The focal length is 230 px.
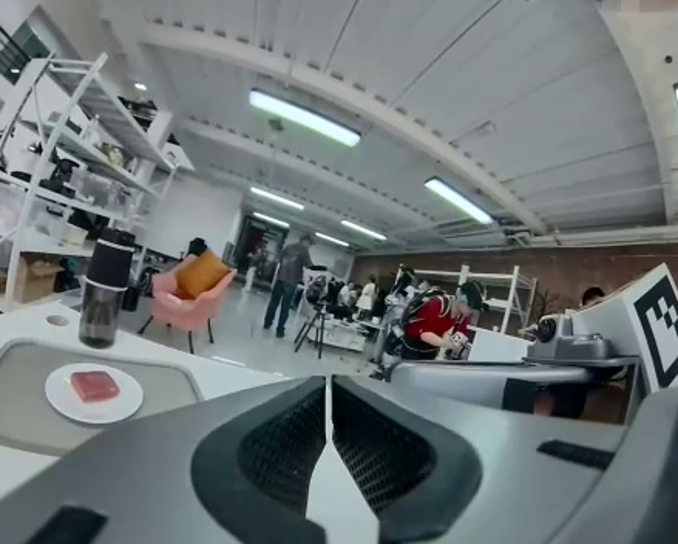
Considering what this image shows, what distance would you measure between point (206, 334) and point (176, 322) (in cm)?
73.8

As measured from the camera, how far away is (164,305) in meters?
1.820

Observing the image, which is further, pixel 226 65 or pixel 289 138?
pixel 289 138

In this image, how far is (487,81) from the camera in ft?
4.509

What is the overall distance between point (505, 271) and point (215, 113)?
5.382 metres

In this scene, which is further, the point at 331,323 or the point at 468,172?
the point at 331,323

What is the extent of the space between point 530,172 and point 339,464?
3.277m

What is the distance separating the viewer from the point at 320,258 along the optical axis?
5.194 meters

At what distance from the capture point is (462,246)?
4592 millimetres

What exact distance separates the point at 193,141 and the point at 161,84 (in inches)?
66.61

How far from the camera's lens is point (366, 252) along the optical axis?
5412 millimetres

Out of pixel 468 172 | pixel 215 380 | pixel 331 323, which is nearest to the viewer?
pixel 215 380

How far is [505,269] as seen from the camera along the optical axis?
144.46 inches

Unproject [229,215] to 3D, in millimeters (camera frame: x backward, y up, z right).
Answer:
(-5361, 1390, -2720)

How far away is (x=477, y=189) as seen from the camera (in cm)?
298.7

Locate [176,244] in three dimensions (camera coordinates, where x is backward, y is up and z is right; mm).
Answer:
(-4945, 624, -3931)

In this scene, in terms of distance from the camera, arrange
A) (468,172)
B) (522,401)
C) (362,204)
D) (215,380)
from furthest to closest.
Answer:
(362,204) > (468,172) > (215,380) > (522,401)

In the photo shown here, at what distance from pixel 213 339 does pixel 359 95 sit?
3075 mm

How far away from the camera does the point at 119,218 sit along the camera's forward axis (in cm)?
177.7

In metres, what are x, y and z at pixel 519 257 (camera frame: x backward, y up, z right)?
(-3.488, 0.216, 3.099)

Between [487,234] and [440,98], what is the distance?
268.6 cm

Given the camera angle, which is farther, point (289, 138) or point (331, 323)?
point (331, 323)

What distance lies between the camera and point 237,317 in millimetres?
3737
